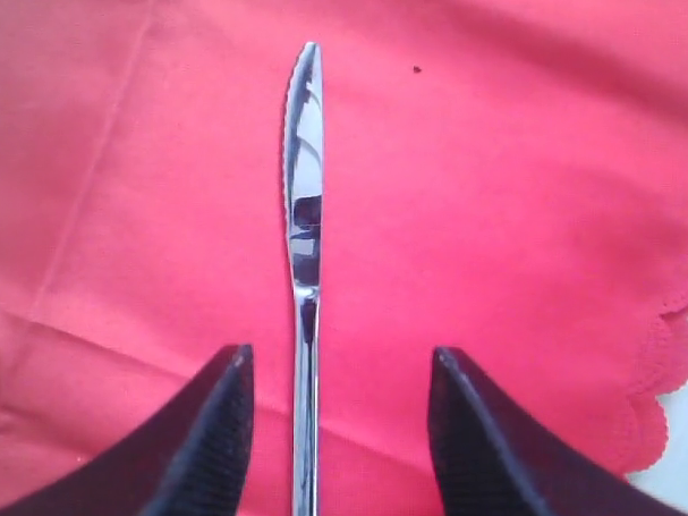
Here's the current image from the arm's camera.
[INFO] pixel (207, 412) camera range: 0.087 metres
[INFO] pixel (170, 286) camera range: 0.228 metres
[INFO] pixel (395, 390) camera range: 0.232 metres
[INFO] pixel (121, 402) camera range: 0.230 metres
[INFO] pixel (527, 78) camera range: 0.223 metres
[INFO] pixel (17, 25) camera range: 0.220 metres
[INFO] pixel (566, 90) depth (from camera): 0.224 metres
